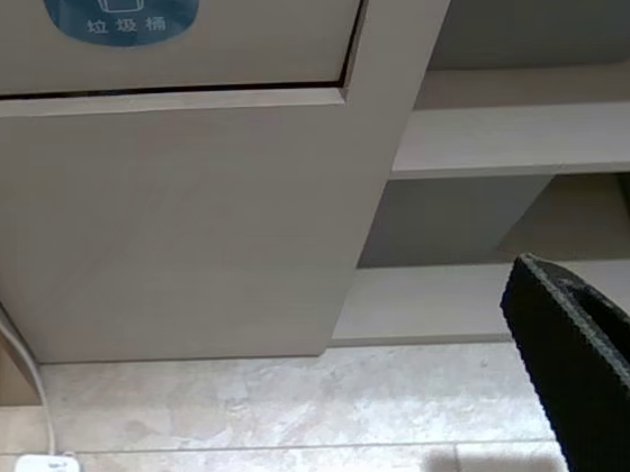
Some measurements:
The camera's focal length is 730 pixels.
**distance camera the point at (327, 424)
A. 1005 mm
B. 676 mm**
A

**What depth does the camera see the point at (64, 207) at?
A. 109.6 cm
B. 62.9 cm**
B

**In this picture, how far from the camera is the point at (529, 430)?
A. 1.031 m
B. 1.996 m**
A

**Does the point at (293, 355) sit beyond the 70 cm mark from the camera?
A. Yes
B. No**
A

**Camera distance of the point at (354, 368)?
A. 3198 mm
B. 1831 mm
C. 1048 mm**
C

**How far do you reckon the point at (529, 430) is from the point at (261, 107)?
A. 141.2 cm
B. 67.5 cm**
B

